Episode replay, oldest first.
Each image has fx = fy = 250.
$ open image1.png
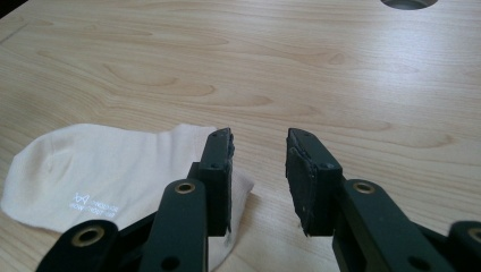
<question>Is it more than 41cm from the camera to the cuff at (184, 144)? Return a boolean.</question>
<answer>False</answer>
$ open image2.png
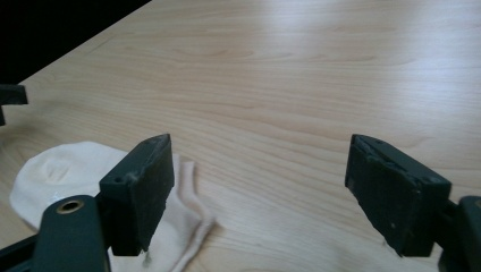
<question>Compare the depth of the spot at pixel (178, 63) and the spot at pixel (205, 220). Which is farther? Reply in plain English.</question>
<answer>That would be the spot at pixel (178, 63).</answer>
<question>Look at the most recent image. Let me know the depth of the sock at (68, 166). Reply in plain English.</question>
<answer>Roughly 22.3cm from the viewpoint.</answer>
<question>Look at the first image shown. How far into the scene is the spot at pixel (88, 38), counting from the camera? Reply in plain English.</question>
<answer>It's about 30.2cm away.</answer>
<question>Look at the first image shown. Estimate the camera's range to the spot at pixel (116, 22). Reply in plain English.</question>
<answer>Roughly 31.4cm.</answer>
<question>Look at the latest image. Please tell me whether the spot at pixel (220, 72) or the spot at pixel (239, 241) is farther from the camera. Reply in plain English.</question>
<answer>It would be the spot at pixel (220, 72).</answer>
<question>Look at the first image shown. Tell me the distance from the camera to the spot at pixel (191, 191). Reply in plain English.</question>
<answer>The spot at pixel (191, 191) sits about 6.9cm away.</answer>
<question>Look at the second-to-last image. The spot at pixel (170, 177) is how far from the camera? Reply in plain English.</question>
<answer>It's 16.9cm away.</answer>
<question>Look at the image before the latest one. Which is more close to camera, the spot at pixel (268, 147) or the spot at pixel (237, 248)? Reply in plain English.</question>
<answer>Looks like the spot at pixel (237, 248).</answer>
